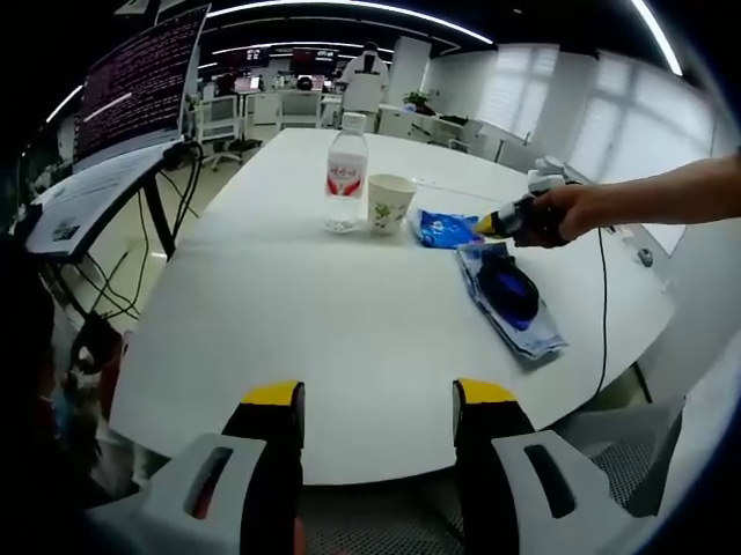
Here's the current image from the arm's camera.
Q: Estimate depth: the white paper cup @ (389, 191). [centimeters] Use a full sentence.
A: From where the picture was taken, the white paper cup @ (389, 191) is about 32.8 cm away.
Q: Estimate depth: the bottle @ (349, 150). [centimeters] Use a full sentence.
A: From where the picture was taken, the bottle @ (349, 150) is about 28.6 cm away.
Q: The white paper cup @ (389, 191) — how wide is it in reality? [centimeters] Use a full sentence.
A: The true width of the white paper cup @ (389, 191) is 6.0 cm.
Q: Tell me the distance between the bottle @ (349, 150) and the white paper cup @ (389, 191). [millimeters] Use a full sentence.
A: The vector from the bottle @ (349, 150) to the white paper cup @ (389, 191) has a length of 81 mm.
